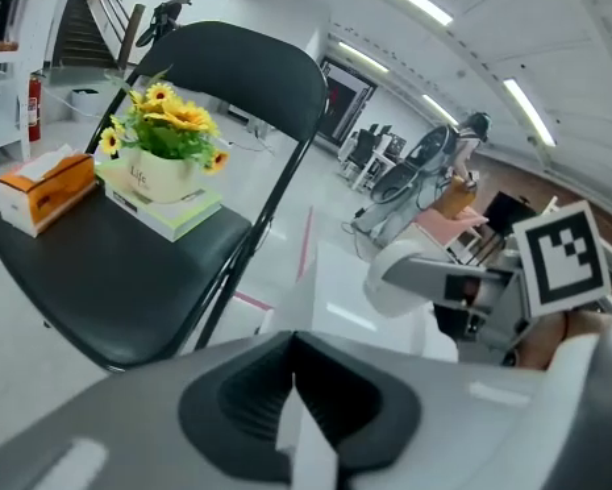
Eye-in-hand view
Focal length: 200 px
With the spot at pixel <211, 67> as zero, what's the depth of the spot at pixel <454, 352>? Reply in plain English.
Measured from the camera, the spot at pixel <454, 352> sits behind the spot at pixel <211, 67> by 0.144 metres.
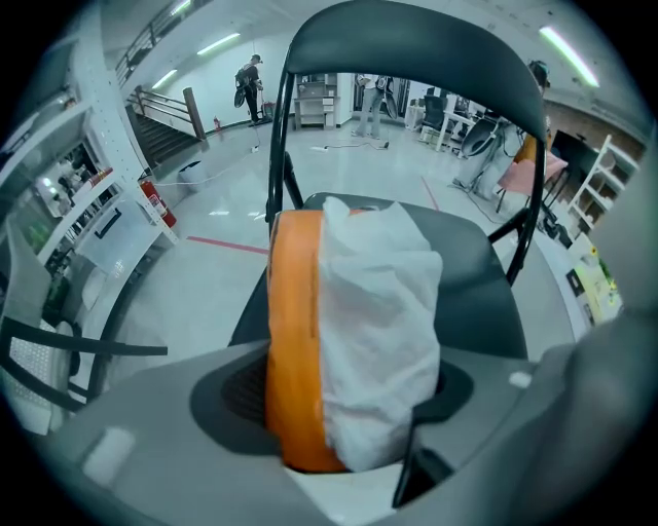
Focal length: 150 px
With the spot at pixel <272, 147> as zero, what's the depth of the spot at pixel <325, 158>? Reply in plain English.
Measured from the camera, the spot at pixel <325, 158> sits behind the spot at pixel <272, 147> by 1.353 metres.
